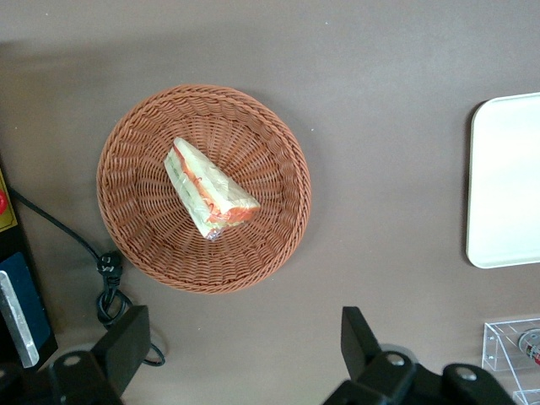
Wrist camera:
Query: Give the depth of the tray at x=506, y=181 relative to the camera.
Result: 494 millimetres
Query: Check if the basket at x=135, y=229 is closer to camera than the surface at x=310, y=374.
Result: Yes
Query: Under 800 millimetres from the camera, the surface at x=366, y=24?
Result: Yes
Query: Work out how far the sandwich at x=207, y=188 is from the camera's viewpoint.
Result: 391 millimetres
Query: how far apart the tray at x=506, y=181 and the sandwich at x=207, y=188
Result: 445 millimetres
Query: If you measured from the camera, would the surface at x=449, y=134 or the surface at x=359, y=384 be closer?
Result: The surface at x=359, y=384
